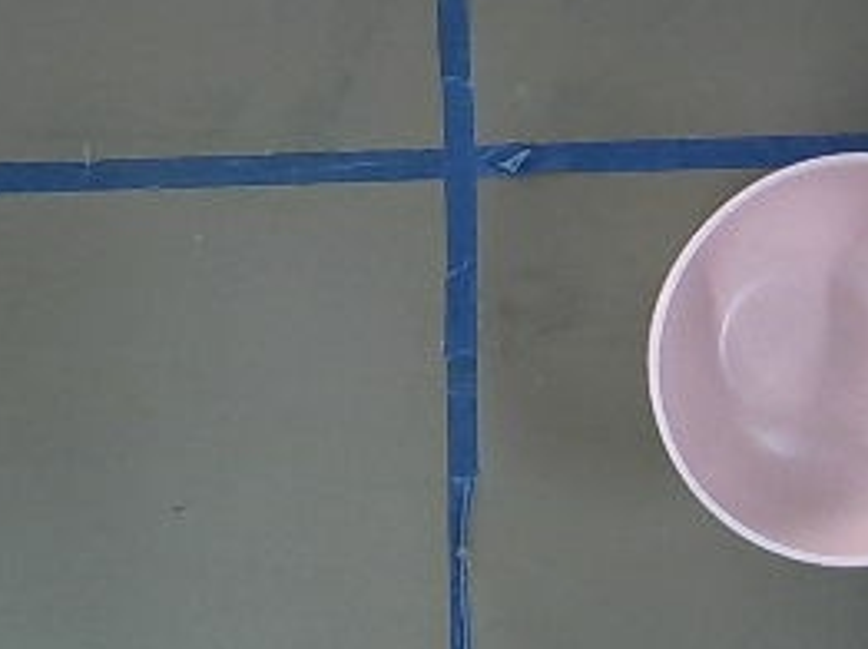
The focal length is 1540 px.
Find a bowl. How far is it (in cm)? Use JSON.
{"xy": [859, 316], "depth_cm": 48.9}
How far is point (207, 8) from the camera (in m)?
0.482
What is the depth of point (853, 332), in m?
0.490
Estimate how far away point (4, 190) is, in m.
0.486
